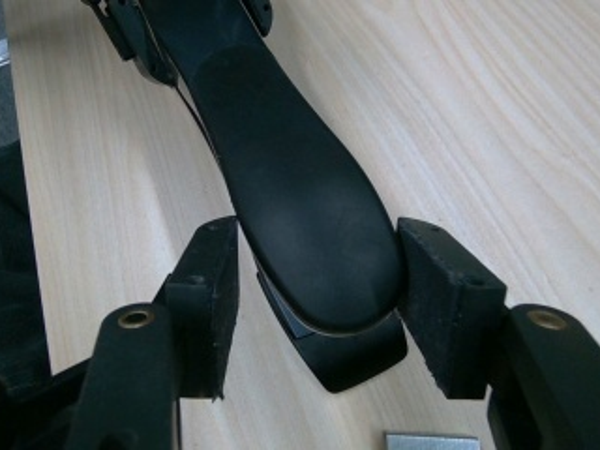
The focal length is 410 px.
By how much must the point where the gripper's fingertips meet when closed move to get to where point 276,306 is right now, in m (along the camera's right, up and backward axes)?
(-0.015, -0.031, -0.074)

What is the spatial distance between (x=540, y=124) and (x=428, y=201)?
71 mm

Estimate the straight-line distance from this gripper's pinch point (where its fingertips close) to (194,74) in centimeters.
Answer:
8.5

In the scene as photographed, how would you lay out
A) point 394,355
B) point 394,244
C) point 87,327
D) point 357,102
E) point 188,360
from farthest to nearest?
point 357,102, point 87,327, point 394,355, point 394,244, point 188,360

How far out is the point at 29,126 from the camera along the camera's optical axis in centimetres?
24.6

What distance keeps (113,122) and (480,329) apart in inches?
9.24

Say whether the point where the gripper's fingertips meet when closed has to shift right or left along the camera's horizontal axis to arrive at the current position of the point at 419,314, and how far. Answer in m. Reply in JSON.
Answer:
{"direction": "right", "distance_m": 0.022}

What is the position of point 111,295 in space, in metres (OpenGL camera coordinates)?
(-0.095, -0.036, -0.202)

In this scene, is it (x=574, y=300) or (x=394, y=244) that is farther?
(x=574, y=300)

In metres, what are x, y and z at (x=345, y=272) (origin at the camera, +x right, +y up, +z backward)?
(0.010, -0.011, -0.091)

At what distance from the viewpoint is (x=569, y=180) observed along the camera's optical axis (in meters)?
0.198

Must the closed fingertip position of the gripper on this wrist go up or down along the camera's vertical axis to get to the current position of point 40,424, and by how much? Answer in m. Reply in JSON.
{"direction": "down", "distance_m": 0.023}

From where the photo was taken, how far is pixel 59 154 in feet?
0.774

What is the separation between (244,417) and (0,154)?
0.237 m

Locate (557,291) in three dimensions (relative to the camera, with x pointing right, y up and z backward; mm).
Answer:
(112, -29, -181)

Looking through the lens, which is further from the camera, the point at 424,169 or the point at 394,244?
the point at 424,169

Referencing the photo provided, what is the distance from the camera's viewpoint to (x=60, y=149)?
0.237 m

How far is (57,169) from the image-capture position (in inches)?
9.14

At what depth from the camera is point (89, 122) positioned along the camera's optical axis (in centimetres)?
24.2

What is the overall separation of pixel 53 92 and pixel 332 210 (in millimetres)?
243

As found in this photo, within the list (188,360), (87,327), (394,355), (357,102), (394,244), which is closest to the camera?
(188,360)

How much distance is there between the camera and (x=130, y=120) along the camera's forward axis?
23.9cm

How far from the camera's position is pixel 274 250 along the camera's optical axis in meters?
0.093

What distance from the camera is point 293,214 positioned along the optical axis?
0.313 ft

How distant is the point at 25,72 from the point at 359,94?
221mm

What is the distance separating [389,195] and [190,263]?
145 millimetres
